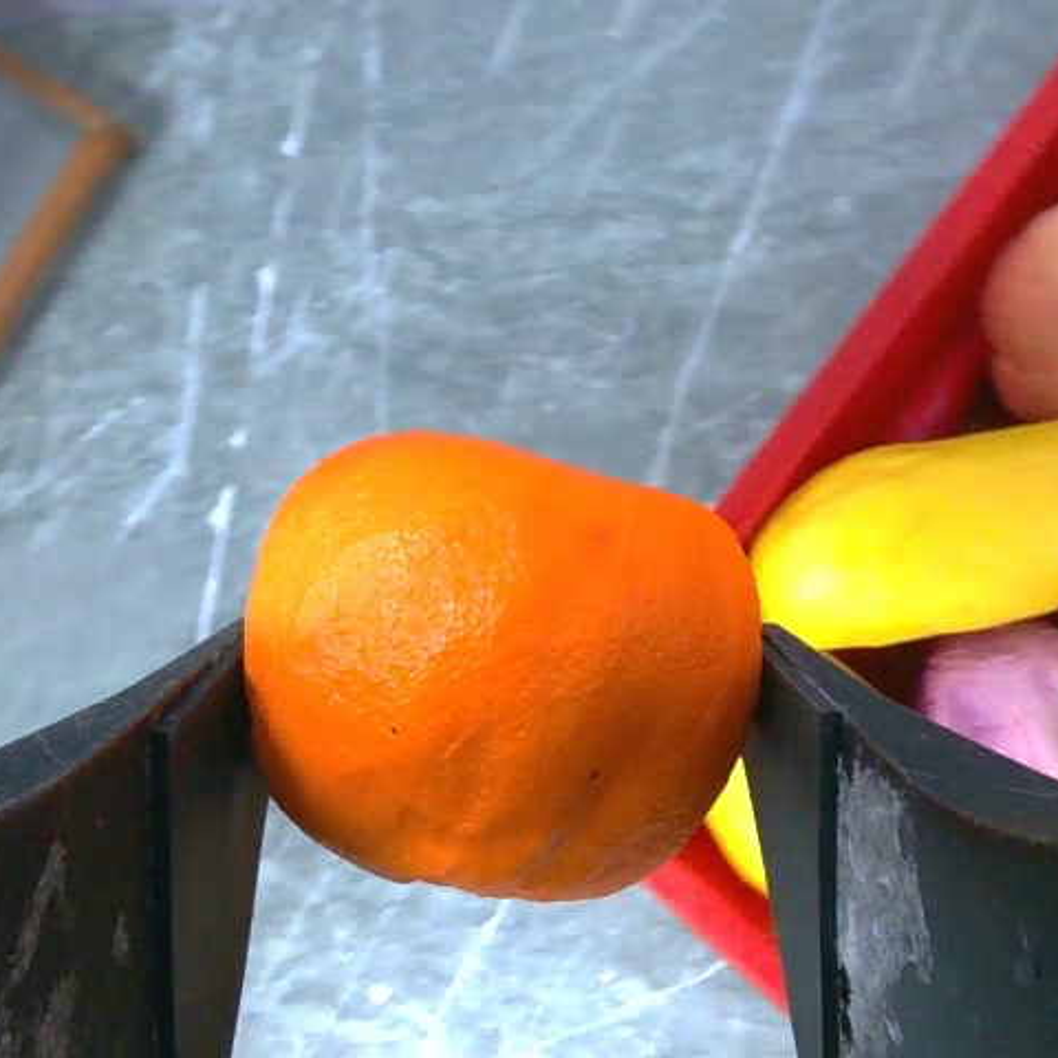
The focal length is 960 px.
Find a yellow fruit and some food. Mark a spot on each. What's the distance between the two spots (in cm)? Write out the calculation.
Yellow fruit: at (951, 534), depth ≈ 28.3 cm
Food: at (503, 616), depth ≈ 10.8 cm
Offset across the image ≈ 12.4 cm
Depth offset = 28.3 − 10.8 = 17.5 cm
Distance = √(offset across the image² + depth offset²) = √(12.4² + 17.5²) = 21.4 cm
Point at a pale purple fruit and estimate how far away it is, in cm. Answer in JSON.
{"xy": [1023, 688], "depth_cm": 28.4}
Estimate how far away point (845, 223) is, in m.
0.396
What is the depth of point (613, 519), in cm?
12.0
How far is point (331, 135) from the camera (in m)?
0.485
